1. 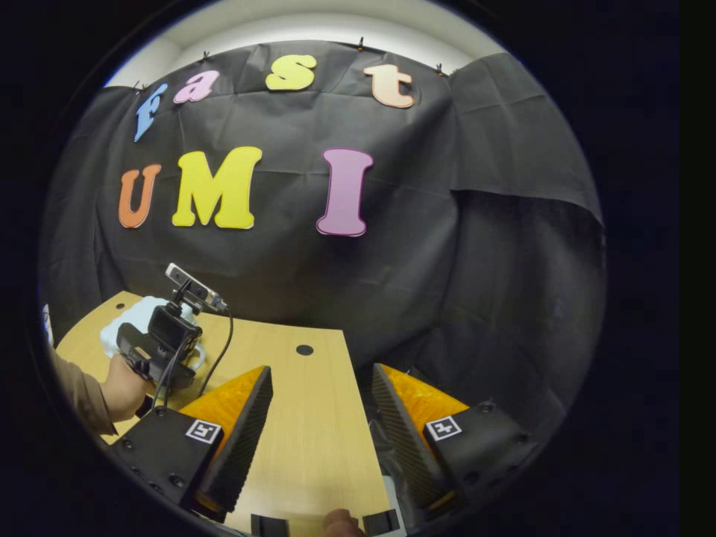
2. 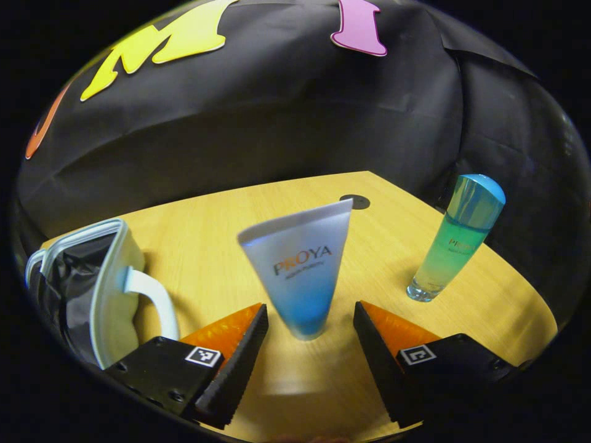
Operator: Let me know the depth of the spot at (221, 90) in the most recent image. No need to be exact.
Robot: Depth: 10 in.
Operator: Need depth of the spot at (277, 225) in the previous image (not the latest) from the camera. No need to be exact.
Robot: Looks like 27 in.
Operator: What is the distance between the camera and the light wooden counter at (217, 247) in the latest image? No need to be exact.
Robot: It's roughly 9 in from the lens.
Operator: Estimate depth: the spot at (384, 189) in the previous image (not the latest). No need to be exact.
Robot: 29 in or so.
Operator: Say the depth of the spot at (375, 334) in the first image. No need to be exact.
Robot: 34 in or so.
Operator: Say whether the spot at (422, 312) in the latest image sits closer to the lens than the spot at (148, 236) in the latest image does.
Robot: yes
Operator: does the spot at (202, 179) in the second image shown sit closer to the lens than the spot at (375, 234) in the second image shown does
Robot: no
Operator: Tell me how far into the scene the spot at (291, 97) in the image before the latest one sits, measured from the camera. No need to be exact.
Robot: 24 in.
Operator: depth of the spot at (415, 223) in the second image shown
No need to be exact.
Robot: The spot at (415, 223) in the second image shown sits about 10 in away.
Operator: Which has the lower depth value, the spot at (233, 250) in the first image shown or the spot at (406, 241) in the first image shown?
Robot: The closer one is the spot at (233, 250) in the first image shown.
